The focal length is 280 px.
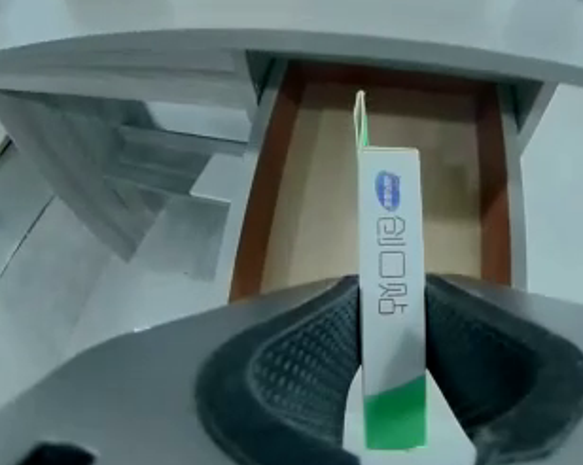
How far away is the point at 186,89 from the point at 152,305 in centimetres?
85.3

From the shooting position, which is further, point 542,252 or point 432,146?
point 542,252

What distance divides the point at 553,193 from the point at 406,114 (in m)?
0.92

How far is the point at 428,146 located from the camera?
0.22 metres

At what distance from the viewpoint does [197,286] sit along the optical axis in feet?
2.99

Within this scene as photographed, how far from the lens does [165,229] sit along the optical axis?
977 mm

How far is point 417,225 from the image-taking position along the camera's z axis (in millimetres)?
105

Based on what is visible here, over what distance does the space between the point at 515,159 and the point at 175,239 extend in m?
0.97

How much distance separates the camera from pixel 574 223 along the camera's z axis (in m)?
0.66

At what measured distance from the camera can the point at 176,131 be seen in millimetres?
781

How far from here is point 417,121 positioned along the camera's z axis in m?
0.23

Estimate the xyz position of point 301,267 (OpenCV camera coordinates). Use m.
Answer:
(0.008, 0.028, 0.240)

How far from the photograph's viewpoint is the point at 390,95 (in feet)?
0.79

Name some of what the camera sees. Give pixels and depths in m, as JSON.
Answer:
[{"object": "drawer", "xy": [307, 167], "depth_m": 0.250}, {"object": "box", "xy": [388, 269], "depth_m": 0.109}]

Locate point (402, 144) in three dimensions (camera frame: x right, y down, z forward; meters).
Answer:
(0.095, -0.075, 0.229)

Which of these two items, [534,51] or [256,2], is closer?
[534,51]

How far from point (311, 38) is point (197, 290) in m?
0.89

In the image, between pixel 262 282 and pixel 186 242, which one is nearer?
pixel 262 282
